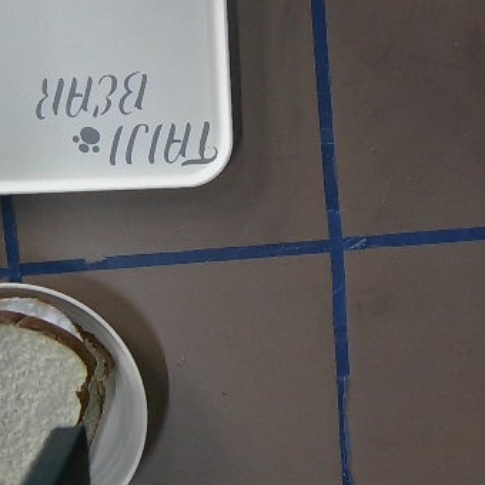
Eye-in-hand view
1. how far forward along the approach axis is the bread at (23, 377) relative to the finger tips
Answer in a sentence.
Measured along the approach axis, the fingertips are short of the bread at (23, 377) by 12 inches.
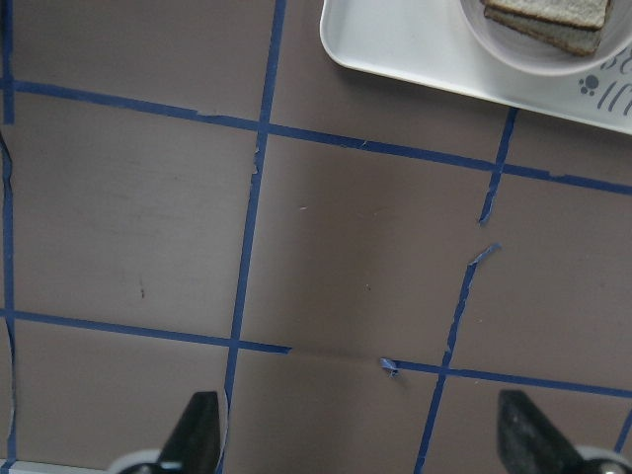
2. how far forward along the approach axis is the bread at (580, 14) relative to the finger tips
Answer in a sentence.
Measured along the approach axis, the fingertips are short of the bread at (580, 14) by 11 inches.
